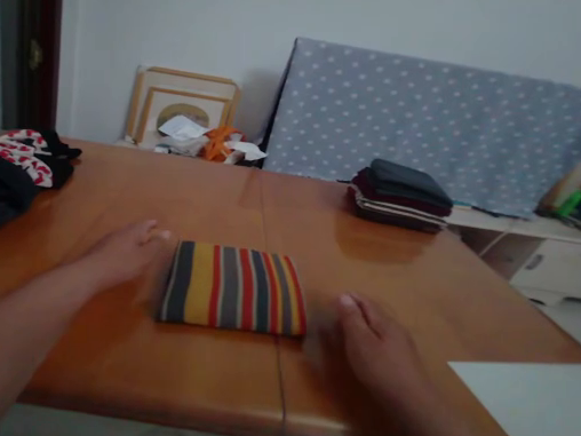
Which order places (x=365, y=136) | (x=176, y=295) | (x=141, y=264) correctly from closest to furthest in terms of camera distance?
(x=141, y=264) → (x=176, y=295) → (x=365, y=136)

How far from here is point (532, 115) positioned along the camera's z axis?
1.664 meters

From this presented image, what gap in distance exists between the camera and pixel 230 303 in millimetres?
468

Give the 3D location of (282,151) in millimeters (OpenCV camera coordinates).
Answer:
(-39, -382, 1564)

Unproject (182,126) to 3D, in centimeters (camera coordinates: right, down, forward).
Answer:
(-48.9, -55.0, 153.7)

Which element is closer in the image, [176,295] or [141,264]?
[141,264]

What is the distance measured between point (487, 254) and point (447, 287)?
1506 millimetres

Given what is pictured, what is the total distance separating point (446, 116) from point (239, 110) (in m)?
0.874

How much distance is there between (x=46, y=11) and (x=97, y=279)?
1.415 meters

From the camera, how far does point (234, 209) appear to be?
2.536 ft

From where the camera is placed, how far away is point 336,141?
63.13 inches

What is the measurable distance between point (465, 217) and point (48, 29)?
2090 mm

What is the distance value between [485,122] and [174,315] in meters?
1.680

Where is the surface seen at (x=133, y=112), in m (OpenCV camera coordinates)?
(-0.758, -0.668, 1.569)

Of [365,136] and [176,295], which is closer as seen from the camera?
[176,295]

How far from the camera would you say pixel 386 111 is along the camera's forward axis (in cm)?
151.9

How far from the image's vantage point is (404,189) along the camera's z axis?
2.734 ft

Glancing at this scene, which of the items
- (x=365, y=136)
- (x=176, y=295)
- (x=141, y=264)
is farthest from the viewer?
(x=365, y=136)

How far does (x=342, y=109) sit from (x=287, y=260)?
3.811ft

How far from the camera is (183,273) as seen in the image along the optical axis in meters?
0.484

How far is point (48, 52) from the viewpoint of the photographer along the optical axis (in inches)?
43.77

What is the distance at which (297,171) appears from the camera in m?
1.649
